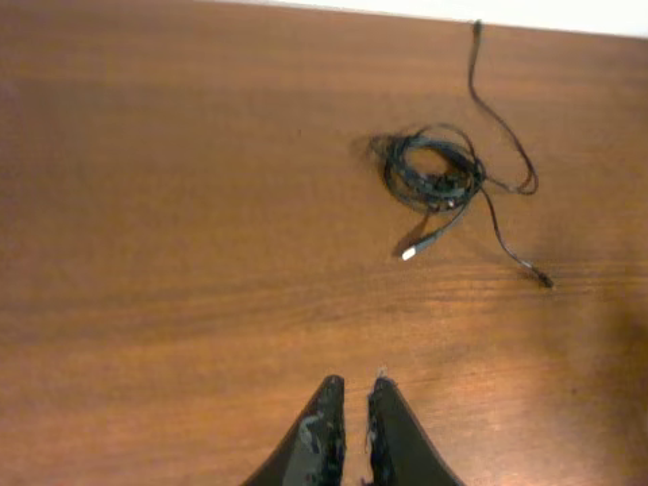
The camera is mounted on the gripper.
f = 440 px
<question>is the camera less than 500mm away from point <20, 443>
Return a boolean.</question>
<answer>true</answer>
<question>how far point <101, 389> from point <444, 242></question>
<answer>327mm</answer>
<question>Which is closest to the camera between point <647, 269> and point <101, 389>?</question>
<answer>point <101, 389></answer>
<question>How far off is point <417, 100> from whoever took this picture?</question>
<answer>527mm</answer>
